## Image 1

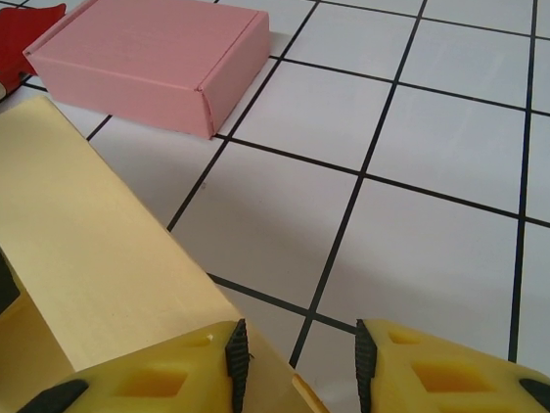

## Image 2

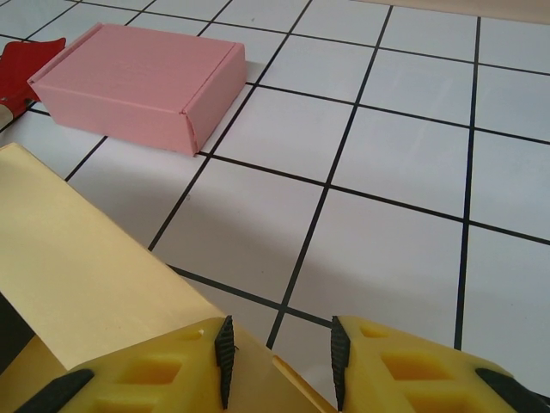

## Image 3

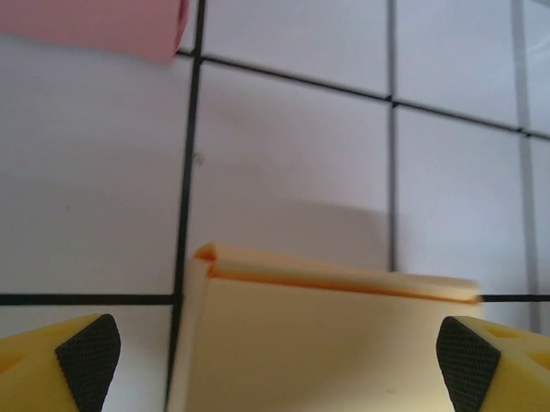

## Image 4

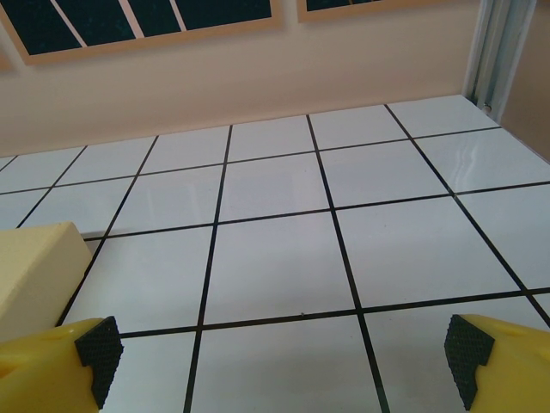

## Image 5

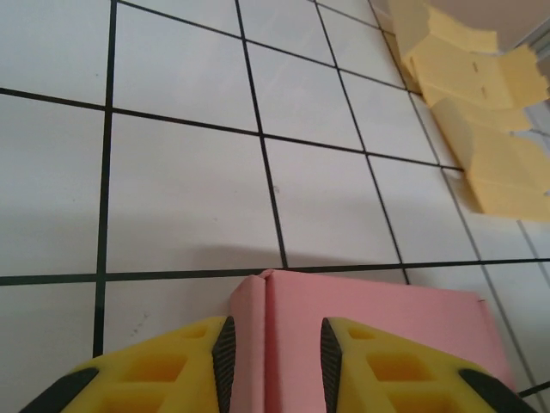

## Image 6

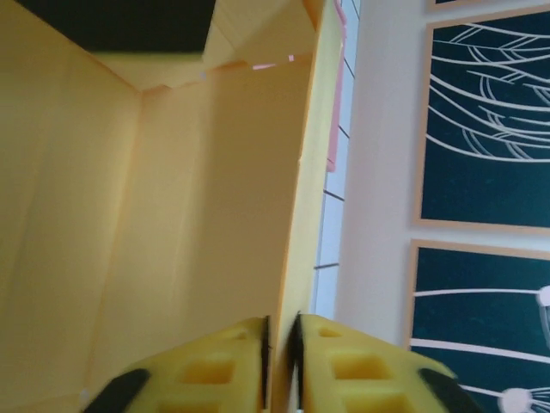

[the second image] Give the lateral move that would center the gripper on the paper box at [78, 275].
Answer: left by 6.5 centimetres
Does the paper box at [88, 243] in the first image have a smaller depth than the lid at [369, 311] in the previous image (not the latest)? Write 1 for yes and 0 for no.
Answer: 1
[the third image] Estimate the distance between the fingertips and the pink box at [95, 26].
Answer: approximately 11.7 centimetres
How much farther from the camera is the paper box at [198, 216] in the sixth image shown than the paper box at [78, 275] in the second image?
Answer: 4.9 centimetres
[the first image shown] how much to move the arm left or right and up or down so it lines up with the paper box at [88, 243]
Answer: left by 6.2 centimetres; up by 1.0 centimetres
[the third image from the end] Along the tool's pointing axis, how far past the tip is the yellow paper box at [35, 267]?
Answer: approximately 11.1 centimetres
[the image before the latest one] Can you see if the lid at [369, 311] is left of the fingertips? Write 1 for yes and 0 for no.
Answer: 0
